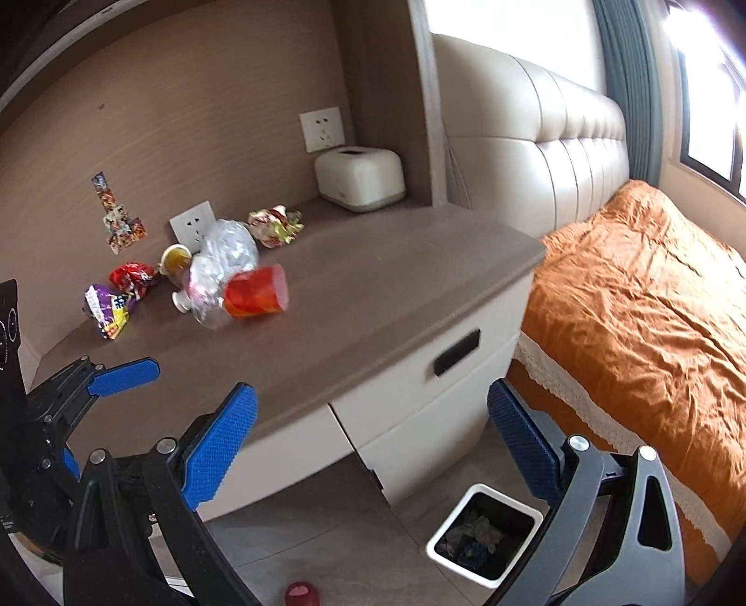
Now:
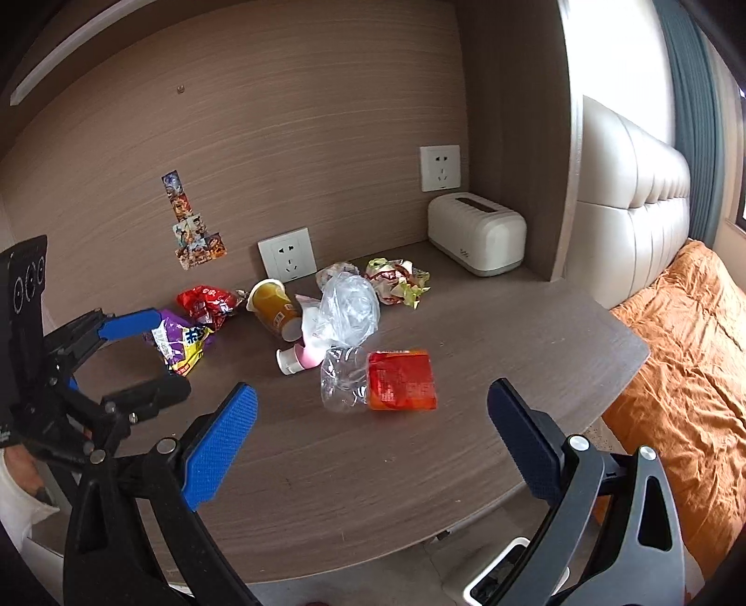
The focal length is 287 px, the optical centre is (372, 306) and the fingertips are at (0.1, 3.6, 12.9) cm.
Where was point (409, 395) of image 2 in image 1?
[255, 296]
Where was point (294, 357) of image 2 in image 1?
[185, 294]
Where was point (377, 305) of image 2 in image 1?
[253, 244]
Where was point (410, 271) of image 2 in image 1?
[283, 214]
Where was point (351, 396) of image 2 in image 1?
[223, 313]
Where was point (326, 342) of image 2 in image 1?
[207, 277]
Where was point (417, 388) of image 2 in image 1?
[262, 289]
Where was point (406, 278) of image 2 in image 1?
[280, 220]
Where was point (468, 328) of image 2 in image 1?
[338, 252]
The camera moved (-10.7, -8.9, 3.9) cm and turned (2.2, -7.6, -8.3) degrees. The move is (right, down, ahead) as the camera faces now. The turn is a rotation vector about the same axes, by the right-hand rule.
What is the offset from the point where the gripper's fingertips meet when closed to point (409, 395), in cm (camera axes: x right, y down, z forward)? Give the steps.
Match in image 1: (255, 296)
Lens distortion: too large to triangulate
Depth ≈ 23.3 cm
Right of the camera ≈ 3.1 cm
Down from the camera ≈ 7.6 cm
Offset = (right, down, depth) − fingertips = (3.1, 7.6, 23.3) − (0.1, 3.6, 12.9) = (3.0, 4.0, 10.4) cm
Between the fingers? no
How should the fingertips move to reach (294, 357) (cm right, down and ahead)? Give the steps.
Match in image 1: (185, 294)
Lens distortion: too large to triangulate
Depth ≈ 30.0 cm
Right of the camera ≈ -8.4 cm
Down from the camera ≈ 5.6 cm
Offset = (right, down, depth) − fingertips = (-8.4, 5.6, 30.0) − (0.1, 3.6, 12.9) = (-8.5, 2.0, 17.1) cm
Between the fingers? no
